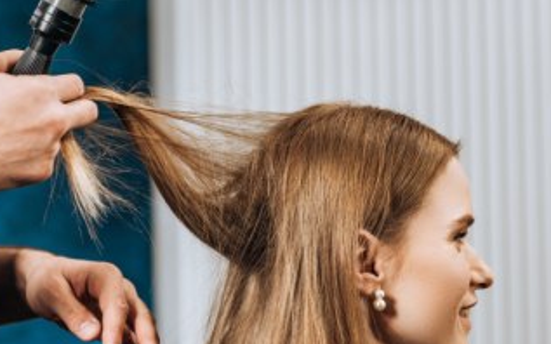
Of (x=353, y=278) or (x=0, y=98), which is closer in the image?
(x=0, y=98)

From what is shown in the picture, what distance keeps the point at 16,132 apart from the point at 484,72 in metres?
2.75

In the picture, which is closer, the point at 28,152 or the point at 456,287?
the point at 28,152

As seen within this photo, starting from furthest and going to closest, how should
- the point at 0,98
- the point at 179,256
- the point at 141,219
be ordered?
the point at 179,256
the point at 141,219
the point at 0,98

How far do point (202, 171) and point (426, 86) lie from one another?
221 cm

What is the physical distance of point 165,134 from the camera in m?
1.79

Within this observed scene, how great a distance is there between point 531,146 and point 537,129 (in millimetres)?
48

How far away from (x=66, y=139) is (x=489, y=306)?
2464mm

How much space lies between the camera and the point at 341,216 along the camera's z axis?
1819mm

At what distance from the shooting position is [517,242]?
13.0 feet

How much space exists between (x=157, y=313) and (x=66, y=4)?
258 cm

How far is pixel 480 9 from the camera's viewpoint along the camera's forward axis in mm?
4038

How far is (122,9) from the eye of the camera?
7466mm

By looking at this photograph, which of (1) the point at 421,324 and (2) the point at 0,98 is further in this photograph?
(1) the point at 421,324

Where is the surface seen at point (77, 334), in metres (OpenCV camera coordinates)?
(-0.20, 0.16, 1.59)

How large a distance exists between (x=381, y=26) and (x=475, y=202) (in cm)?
49

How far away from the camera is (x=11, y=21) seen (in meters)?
7.44

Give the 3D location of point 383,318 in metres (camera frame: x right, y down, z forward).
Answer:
(0.13, 0.17, 1.87)

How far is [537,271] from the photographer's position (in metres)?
3.98

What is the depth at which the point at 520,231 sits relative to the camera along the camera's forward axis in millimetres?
3980

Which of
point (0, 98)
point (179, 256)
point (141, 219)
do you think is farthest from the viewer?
point (179, 256)

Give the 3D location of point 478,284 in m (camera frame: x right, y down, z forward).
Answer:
(0.24, 0.13, 1.89)

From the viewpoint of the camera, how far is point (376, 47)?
399 cm
